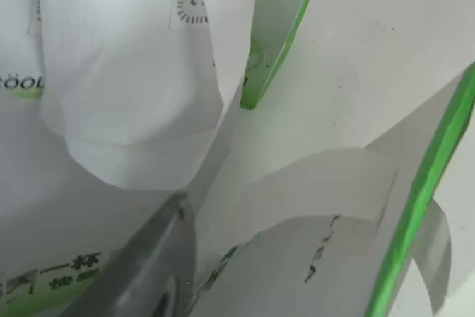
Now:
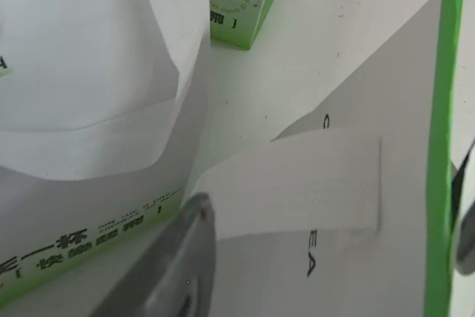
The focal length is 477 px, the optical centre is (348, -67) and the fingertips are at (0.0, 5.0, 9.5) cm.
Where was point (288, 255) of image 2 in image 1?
[293, 264]
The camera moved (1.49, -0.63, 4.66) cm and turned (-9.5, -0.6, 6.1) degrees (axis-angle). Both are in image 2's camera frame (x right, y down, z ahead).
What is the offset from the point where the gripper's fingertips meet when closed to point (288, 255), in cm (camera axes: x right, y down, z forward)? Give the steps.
In image 1: (293, 264)
Lens distortion: small
With the camera's turn undone = (293, 264) rotated by (9.5, 0.6, -6.1) degrees = (331, 161)
Shift in y = 161 - 255 = -94 px
Pixels from centre = 161 - (-67) = 228 px
Depth = (focal length × move down - pixels from centre × move ahead) / shift = (477 × (-0.63) - 228 × 4.66) / (-94) = (-300.51 - 1062.48) / (-94) = -1362.99 / (-94) = 14.5 cm
Right of the camera ≈ -1.9 cm
Down from the camera ≈ 9.1 cm
From the fingertips = (right, down, depth) - fingertips = (-1.9, 9.1, 14.5) - (0.0, 5.0, 9.5) = (-1.9, 4.1, 5.0) cm
Between the fingers? no
